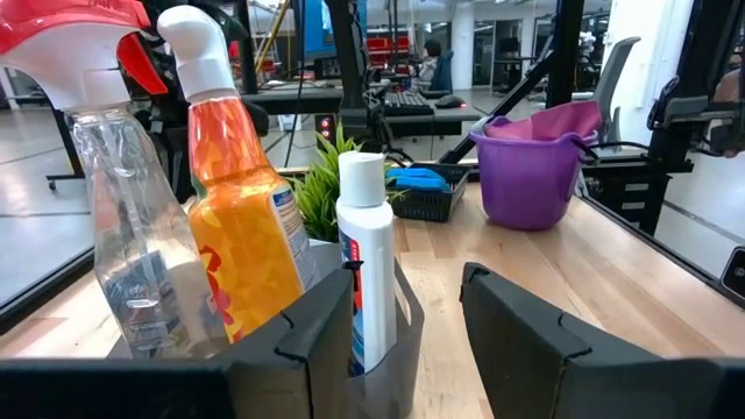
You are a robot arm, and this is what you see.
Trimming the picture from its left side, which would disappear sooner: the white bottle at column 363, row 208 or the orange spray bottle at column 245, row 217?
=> the orange spray bottle
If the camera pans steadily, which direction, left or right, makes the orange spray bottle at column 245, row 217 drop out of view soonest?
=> right
